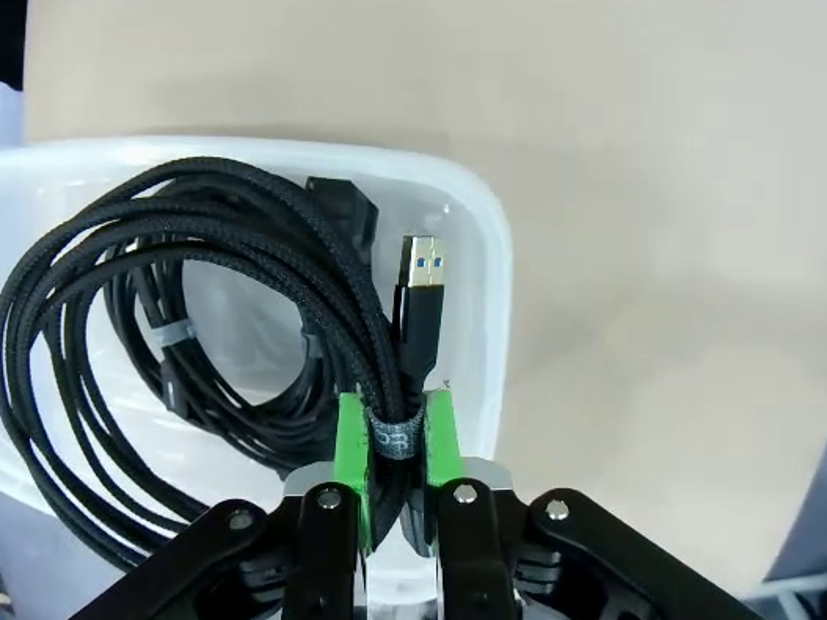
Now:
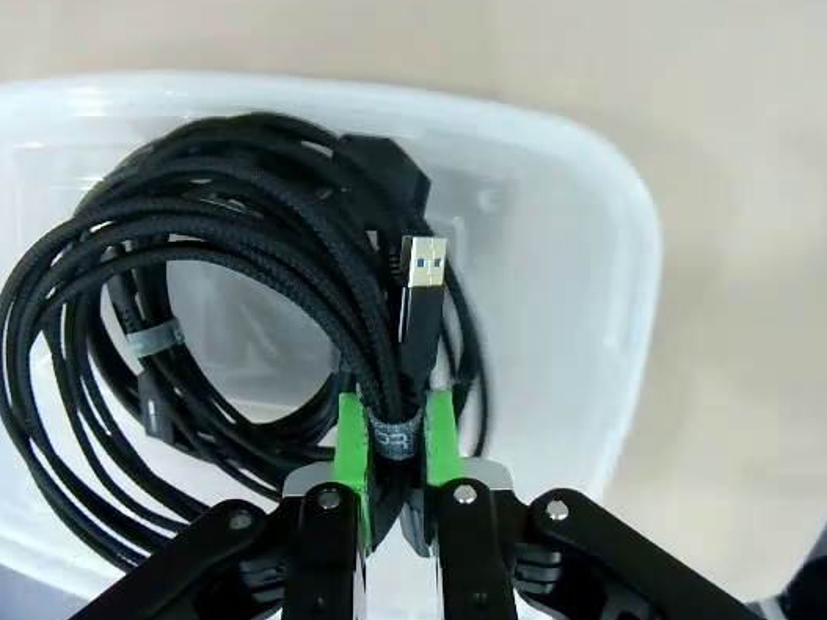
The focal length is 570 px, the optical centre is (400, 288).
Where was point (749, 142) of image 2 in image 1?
[672, 163]
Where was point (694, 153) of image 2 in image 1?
[618, 176]
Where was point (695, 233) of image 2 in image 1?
[624, 247]
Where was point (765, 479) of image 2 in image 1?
[721, 476]
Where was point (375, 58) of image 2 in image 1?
[341, 113]
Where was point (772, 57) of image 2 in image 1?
[693, 84]
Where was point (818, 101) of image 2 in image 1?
[743, 120]
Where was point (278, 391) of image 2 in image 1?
[274, 384]
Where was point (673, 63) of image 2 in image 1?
[595, 99]
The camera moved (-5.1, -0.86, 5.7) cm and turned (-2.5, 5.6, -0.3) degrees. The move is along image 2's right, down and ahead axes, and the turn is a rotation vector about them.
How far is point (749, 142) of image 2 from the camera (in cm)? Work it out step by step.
Same point in image 1: (672, 163)
Lens distortion: too large to triangulate
Depth ~ 24.2 cm
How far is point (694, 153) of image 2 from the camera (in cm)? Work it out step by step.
Same point in image 1: (618, 176)
Lens distortion: too large to triangulate
Depth ~ 24.6 cm
